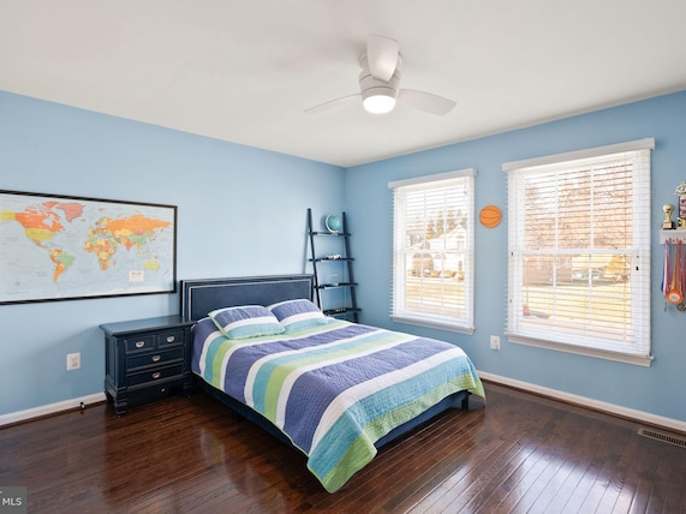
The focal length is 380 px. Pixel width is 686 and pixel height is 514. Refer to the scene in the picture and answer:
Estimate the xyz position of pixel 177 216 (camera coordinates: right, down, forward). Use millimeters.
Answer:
(-1631, -397, 3659)

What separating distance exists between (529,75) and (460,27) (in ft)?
2.76

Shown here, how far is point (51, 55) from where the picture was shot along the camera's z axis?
2267 millimetres

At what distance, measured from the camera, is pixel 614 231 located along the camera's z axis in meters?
3.22

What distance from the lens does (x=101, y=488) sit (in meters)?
2.07

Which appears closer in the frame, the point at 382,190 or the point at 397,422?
the point at 397,422

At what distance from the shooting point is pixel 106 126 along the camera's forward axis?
3.21 m

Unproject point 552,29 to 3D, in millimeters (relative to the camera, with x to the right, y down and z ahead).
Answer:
(1122, -1227, 2090)

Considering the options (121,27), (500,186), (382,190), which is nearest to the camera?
(121,27)

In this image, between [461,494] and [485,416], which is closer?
[461,494]

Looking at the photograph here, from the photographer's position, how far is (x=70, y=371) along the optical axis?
3.04 m

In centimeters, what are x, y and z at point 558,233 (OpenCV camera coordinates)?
(194, -21, 352)

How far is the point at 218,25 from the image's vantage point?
6.55 ft

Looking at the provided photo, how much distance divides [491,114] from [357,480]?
9.95 feet

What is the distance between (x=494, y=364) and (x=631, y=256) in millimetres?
1541

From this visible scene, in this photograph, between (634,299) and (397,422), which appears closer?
(397,422)

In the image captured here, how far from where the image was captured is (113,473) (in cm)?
221

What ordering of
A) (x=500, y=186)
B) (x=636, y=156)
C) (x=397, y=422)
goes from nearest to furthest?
1. (x=397, y=422)
2. (x=636, y=156)
3. (x=500, y=186)

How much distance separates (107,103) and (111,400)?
8.14 feet

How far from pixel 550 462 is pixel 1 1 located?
3.97 meters

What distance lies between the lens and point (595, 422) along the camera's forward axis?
304 cm

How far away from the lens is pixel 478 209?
158 inches

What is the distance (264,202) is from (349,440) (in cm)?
300
